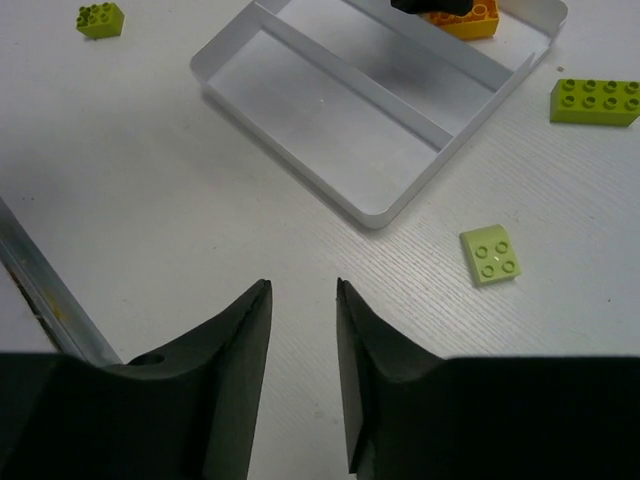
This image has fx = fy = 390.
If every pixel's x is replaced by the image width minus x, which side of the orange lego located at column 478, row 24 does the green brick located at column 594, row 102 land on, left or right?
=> left
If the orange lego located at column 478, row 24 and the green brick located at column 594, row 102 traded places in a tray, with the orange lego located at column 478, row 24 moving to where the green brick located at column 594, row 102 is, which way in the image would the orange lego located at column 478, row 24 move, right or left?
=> right
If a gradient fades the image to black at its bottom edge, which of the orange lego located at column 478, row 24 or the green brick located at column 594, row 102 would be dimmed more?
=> the green brick
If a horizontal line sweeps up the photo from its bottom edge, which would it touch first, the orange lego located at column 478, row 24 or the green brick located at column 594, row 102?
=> the green brick
